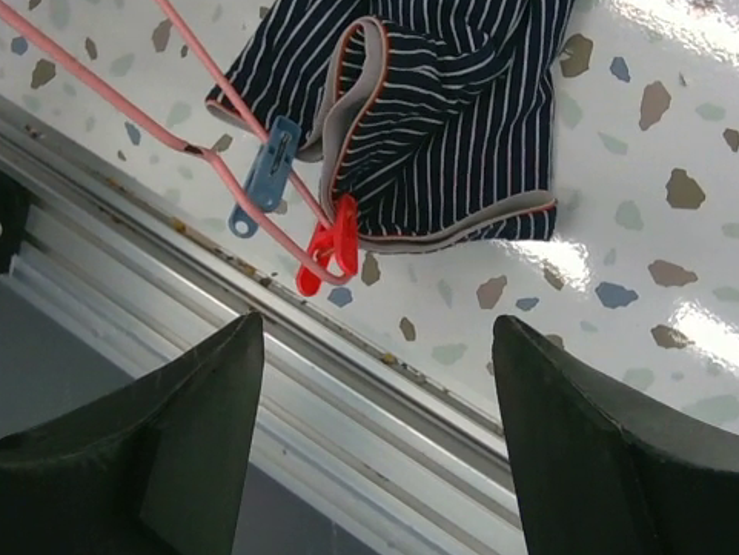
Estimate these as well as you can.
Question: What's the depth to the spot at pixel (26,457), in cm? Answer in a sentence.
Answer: The distance between the lens and the spot at pixel (26,457) is 6.2cm.

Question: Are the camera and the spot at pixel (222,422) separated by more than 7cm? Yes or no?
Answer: yes

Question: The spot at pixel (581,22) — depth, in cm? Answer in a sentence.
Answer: The spot at pixel (581,22) sits 26.3cm from the camera.

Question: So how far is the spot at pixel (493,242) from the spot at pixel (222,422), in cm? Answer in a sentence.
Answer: Measured point to point, the spot at pixel (493,242) and the spot at pixel (222,422) are 21.6cm apart.

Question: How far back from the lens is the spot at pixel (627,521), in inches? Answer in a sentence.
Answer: Seen from the camera, the spot at pixel (627,521) lies at a depth of 2.7in.

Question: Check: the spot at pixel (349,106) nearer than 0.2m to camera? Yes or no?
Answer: no

